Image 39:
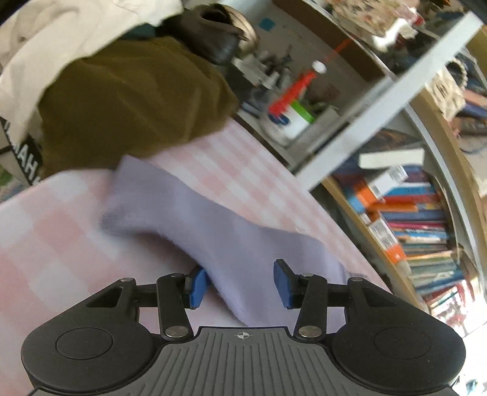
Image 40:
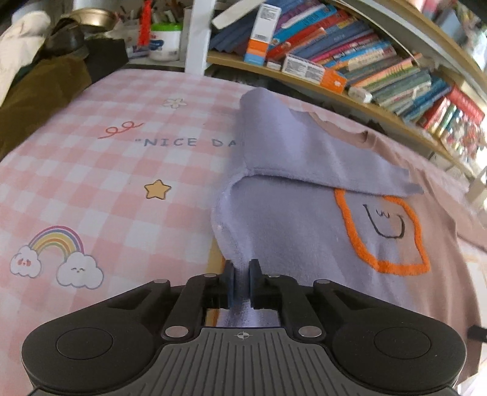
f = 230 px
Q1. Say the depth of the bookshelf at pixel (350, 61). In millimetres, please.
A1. 413

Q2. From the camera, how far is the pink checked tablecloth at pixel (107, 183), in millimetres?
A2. 195

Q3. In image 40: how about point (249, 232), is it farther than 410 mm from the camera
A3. nope

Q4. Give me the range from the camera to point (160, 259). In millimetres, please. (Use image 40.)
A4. 163

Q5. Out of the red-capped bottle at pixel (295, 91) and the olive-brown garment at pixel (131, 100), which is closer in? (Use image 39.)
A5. olive-brown garment

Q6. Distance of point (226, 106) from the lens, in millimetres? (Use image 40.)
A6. 337

